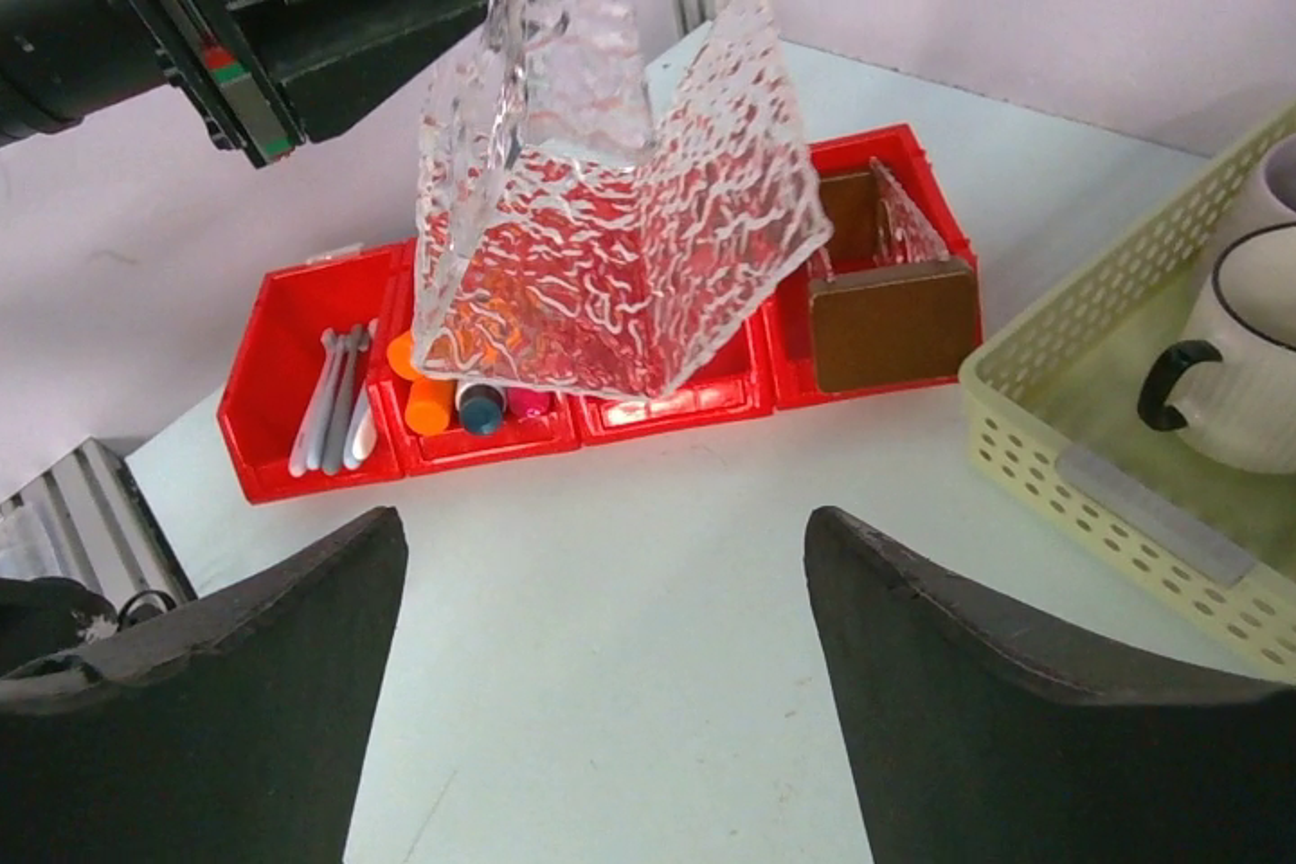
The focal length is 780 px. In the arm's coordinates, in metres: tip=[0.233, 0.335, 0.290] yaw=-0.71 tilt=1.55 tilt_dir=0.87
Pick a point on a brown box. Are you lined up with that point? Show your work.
Brown box: at (891, 323)
Spot straight below the gripper: (781, 827)
Offset right in the image ≈ 0.096 m
Offset up in the image ≈ 0.203 m
Image right, in the arm's axes = (cos(yaw), sin(yaw)) = (cos(-0.71), sin(-0.71)) = (0.758, -0.652)
Image up, in the arm's axes = (-sin(yaw), cos(yaw)) = (0.652, 0.758)
Move = offset right × image right + offset up × image up = 0.096 × (0.758, -0.652) + 0.203 × (0.652, 0.758) = (0.205, 0.091) m
New position = tip + move = (0.233, 0.335) + (0.205, 0.091) = (0.438, 0.426) m
Distance to move = √(0.205² + 0.091²) = 0.224 m
Lined up (within 0.02 m)? 0.224 ≥ 0.02, so no
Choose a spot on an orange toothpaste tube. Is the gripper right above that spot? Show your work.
Orange toothpaste tube: at (427, 400)
Spot straight below the gripper: (781, 827)
Offset right in the image ≈ -0.174 m
Offset up in the image ≈ 0.235 m
Image right, in the arm's axes = (cos(yaw), sin(yaw)) = (cos(-0.71), sin(-0.71)) = (0.758, -0.652)
Image up, in the arm's axes = (-sin(yaw), cos(yaw)) = (0.652, 0.758)
Move = offset right × image right + offset up × image up = -0.174 × (0.758, -0.652) + 0.235 × (0.652, 0.758) = (0.021, 0.292) m
New position = tip + move = (0.233, 0.335) + (0.021, 0.292) = (0.254, 0.627) m
Distance to move = √(0.021² + 0.292²) = 0.293 m
Lined up (within 0.02 m)? 0.293 ≥ 0.02, so no
